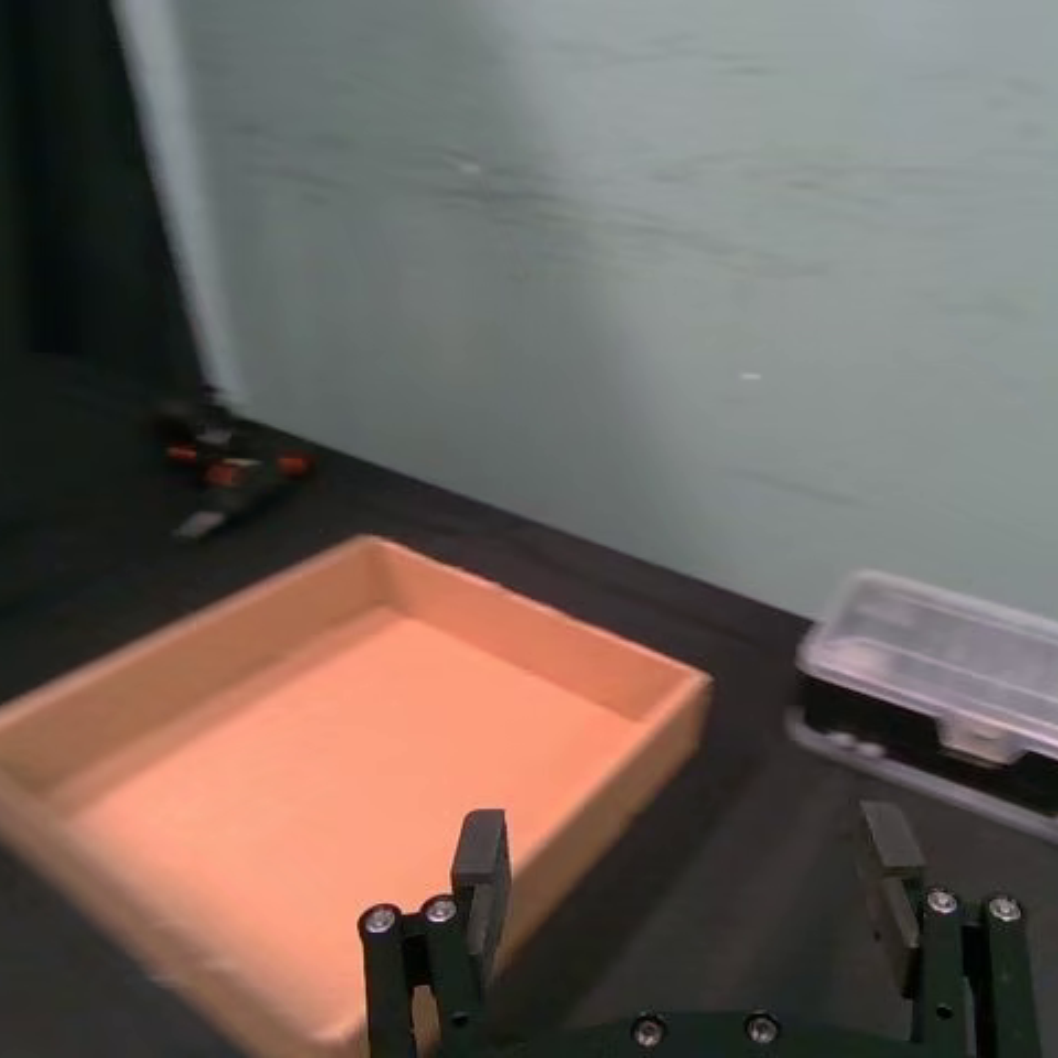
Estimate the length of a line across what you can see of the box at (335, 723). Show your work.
Real span ≈ 20.8 cm
Opposite edges: (134, 952), (466, 575)
Span in the image = √((466 − 134)² + (952 − 575)²) = 502 px
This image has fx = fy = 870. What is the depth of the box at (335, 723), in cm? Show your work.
Depth = focal length × real span ÷ span in the image = 870 × 20.8 ÷ 502 = 36.0 cm
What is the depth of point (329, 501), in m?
0.58
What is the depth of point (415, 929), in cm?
13.2
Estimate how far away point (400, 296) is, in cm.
95.7
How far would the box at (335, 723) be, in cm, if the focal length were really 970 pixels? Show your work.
Depth = focal length × real span ÷ span in the image = 970 × 20.8 ÷ 502 = 40.2 cm
